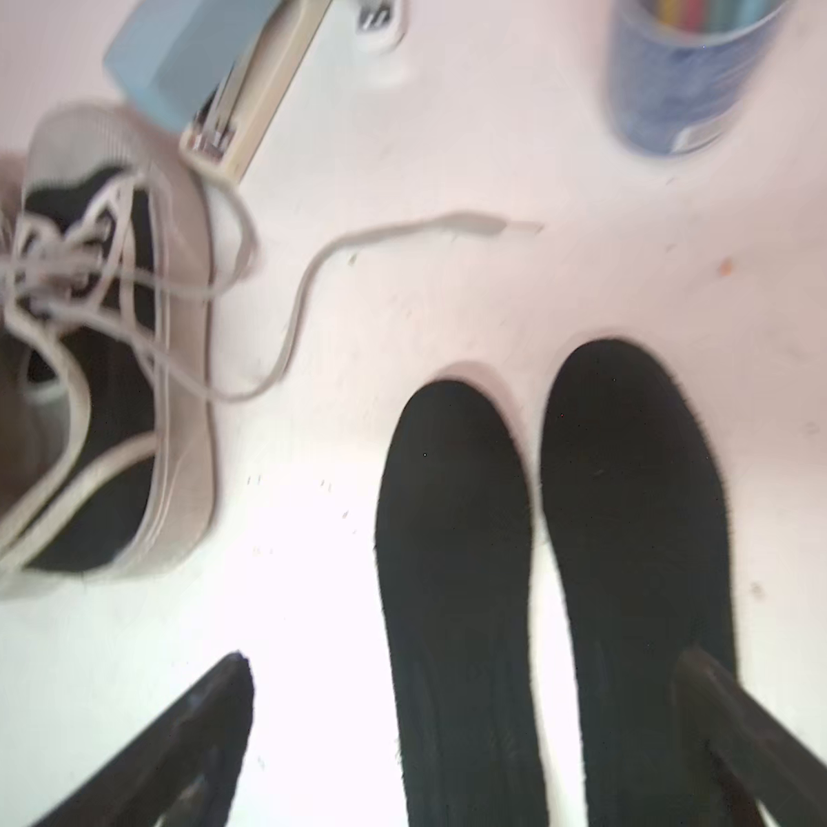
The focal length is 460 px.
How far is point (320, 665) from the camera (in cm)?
24.3
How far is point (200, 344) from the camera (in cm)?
25.8
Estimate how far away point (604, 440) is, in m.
0.220
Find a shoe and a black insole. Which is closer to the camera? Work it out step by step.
Shoe: pixel (92, 446), depth ≈ 20.3 cm
Black insole: pixel (455, 497), depth ≈ 22.8 cm
Compare the depths: 20.3 < 22.8
Closer: shoe
